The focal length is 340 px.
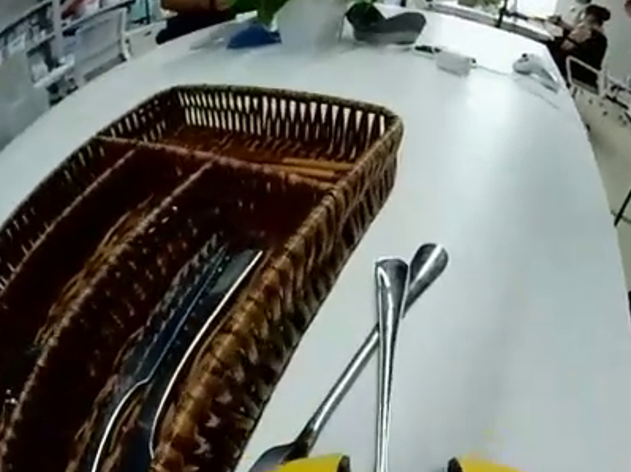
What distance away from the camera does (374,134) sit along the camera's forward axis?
231mm

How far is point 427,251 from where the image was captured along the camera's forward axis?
0.599 feet

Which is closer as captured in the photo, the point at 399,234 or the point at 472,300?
the point at 472,300

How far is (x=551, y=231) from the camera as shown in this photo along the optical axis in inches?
8.01

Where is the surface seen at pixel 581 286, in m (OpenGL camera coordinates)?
(0.172, -0.028, -0.166)

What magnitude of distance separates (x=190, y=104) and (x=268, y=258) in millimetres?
218

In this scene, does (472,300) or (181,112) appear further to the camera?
(181,112)

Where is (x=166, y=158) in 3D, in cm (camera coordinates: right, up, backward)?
(-10.3, 5.5, -20.8)

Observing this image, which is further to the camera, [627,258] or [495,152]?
[627,258]

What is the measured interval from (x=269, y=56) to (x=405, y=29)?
25.1 centimetres

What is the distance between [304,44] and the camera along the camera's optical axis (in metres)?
0.596

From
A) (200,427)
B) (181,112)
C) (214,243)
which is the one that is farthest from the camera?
(181,112)

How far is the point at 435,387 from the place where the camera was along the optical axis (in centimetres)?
13.3

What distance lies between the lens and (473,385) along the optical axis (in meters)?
0.131

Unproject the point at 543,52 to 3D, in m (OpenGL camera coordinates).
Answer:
(0.764, 0.744, -0.898)

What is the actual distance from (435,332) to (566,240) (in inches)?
5.52

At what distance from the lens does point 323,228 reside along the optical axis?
0.144 metres

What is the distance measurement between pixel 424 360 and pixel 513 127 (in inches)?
12.71

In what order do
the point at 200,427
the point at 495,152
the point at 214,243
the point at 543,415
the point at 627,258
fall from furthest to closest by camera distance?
the point at 627,258
the point at 495,152
the point at 214,243
the point at 543,415
the point at 200,427

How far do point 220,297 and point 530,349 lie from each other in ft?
0.544

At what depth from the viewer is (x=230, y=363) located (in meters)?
0.102

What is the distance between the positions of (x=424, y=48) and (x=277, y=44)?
0.953 feet

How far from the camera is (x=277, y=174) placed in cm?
16.9
